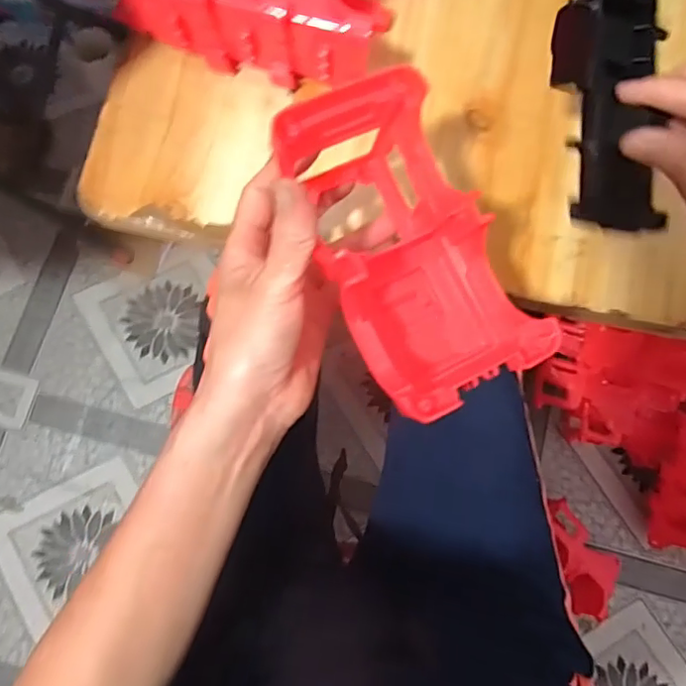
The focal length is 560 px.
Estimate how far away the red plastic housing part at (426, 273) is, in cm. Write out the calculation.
Edges: (291, 105), (458, 408)
Actual span ~ 17.9 cm
Span in the image = sqrt((458 - 291)**2 + (408 - 105)**2) = 346 px
Depth = focal length * actual span / span in the image = 560 * 17.9 / 346 = 29.0 cm
